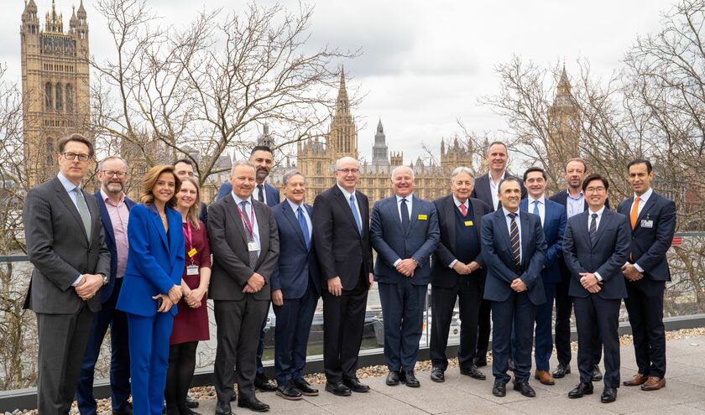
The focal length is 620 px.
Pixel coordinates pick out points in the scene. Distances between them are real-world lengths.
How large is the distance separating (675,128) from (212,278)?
1174 cm

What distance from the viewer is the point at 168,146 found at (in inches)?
414

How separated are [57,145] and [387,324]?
3098mm

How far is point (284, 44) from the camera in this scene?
10.3 metres

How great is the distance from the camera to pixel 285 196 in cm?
532

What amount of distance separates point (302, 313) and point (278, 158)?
5741mm

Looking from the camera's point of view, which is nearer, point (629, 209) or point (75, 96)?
point (629, 209)

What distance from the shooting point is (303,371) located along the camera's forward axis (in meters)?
5.88

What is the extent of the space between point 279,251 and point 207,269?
29.9 inches

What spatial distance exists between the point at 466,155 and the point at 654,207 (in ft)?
42.5

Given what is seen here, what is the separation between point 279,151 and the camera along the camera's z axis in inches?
421

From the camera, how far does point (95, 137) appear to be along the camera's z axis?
11.0 metres

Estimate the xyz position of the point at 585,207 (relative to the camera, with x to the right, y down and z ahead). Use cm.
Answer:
(225, 0, 598)

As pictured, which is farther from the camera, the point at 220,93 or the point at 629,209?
the point at 220,93

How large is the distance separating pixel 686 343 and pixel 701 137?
7.01 m

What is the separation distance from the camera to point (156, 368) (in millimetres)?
4219

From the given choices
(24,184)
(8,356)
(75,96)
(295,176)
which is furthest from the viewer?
(75,96)

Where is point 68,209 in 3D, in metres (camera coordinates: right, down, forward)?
(-1.83, 0.01, 3.98)

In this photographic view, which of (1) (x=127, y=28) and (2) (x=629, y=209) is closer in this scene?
(2) (x=629, y=209)

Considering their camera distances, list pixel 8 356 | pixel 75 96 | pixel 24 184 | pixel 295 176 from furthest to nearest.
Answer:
pixel 75 96, pixel 24 184, pixel 8 356, pixel 295 176

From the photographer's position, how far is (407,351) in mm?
5605

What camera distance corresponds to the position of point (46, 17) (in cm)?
5259

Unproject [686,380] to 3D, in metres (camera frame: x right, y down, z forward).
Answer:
(3.16, 1.64, 5.86)
